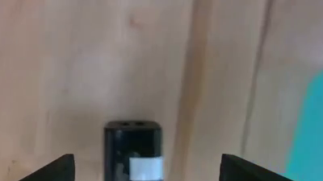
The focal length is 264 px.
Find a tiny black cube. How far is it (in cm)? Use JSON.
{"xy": [131, 161], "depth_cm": 13.5}
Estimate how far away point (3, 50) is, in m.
0.154
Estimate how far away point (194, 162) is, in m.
0.165
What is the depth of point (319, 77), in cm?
15.6
